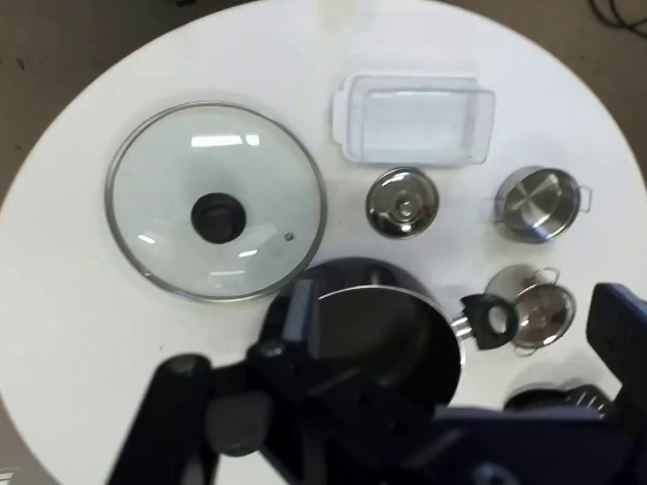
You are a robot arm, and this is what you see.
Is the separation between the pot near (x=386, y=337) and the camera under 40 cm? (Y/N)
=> N
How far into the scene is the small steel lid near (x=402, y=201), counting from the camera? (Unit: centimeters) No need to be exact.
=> 58 cm, roughly.
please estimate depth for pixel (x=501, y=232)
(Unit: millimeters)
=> 598 mm or so.
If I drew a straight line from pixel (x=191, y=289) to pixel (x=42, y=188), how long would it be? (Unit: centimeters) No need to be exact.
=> Around 20 cm, point to point.
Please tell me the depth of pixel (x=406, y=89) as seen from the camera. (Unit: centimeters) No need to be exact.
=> 53 cm.
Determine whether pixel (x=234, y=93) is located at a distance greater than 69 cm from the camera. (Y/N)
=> N
